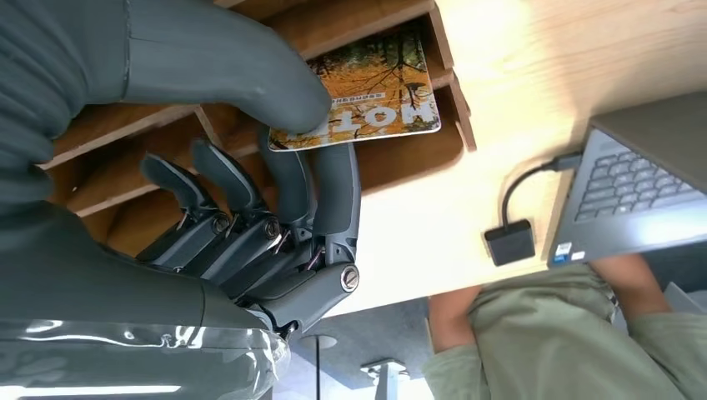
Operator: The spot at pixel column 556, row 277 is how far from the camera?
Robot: 26.4 in
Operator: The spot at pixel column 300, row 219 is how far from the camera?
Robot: 6.4 in
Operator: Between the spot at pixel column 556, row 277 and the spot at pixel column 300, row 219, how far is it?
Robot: 26.1 in
